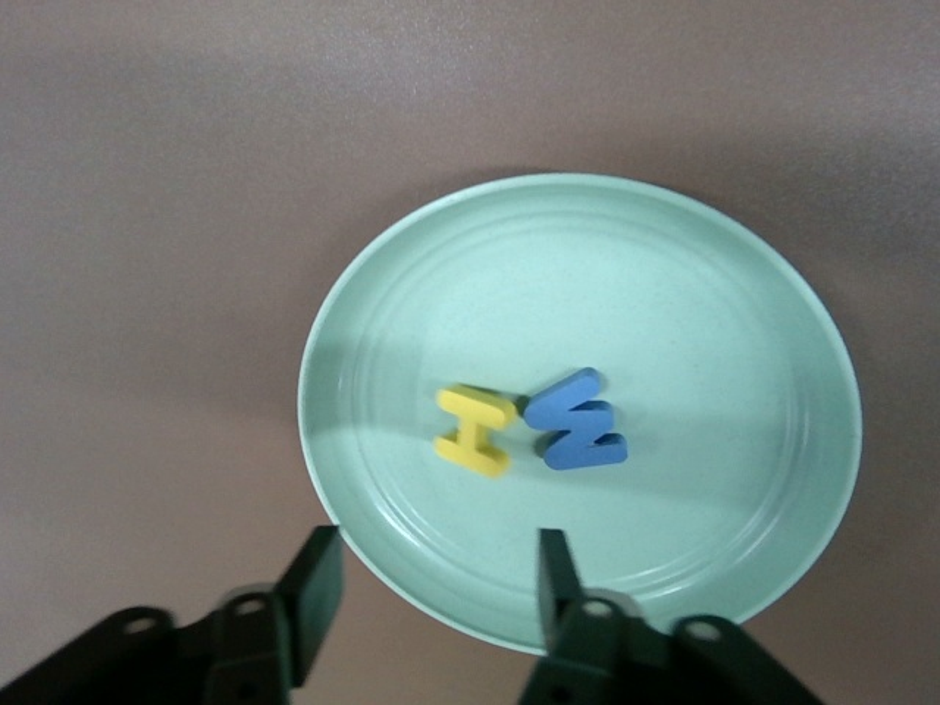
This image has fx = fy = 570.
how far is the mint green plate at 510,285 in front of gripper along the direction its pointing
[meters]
About 0.053 meters, forward only.
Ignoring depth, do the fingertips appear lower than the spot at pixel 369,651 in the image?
No.
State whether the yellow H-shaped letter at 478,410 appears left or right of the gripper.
My answer: right.
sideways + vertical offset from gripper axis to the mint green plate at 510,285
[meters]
The gripper should go 0.023 meters right and 0.085 meters up.
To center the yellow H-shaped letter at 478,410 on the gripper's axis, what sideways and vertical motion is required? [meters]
You'd move 0.012 meters right and 0.037 meters up.
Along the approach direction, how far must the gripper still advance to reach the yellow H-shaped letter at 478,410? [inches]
2.5 inches forward.
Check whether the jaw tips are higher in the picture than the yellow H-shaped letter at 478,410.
No.
